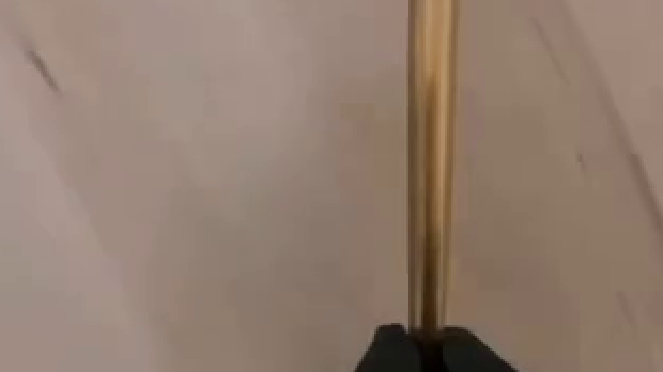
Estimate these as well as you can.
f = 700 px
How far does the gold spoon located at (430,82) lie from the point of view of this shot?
The image puts the gold spoon located at (430,82) at a depth of 116 mm.
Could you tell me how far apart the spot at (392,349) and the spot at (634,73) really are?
A string stretched from the spot at (392,349) to the spot at (634,73) would measure 61 mm.
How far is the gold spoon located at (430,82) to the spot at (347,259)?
Going straight from the gold spoon located at (430,82) to the spot at (347,259) covers 34 mm.
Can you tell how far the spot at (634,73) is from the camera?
The range from the camera to the spot at (634,73) is 113 mm.
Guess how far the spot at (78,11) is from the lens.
Along the camera's viewing axis, the spot at (78,11) is 125 mm out.
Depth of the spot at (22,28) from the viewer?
The distance from the camera to the spot at (22,28) comes out to 126 mm.
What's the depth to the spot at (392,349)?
In camera coordinates, the spot at (392,349) has a depth of 94 mm.
